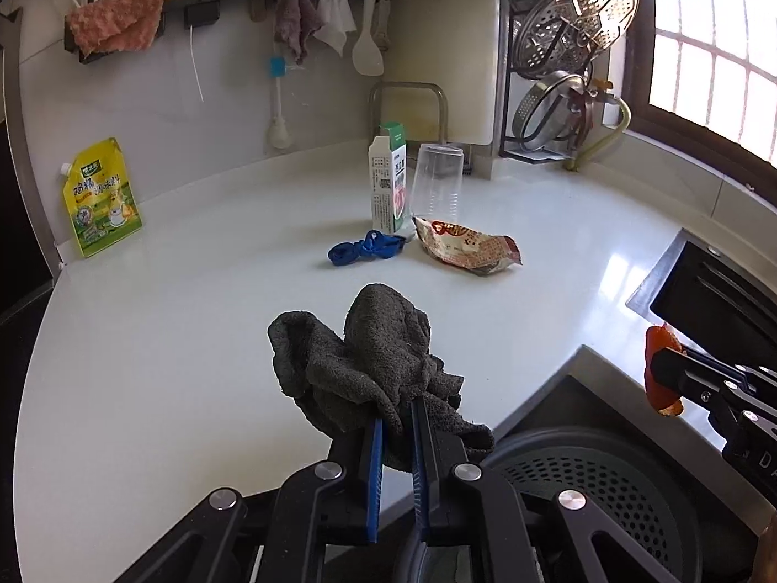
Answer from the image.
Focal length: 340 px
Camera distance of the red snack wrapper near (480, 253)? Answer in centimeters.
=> 31.3
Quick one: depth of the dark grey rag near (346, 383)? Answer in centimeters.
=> 11.3
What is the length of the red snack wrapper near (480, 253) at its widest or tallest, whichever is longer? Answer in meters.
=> 0.104
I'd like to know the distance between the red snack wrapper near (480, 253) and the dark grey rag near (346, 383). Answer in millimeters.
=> 239
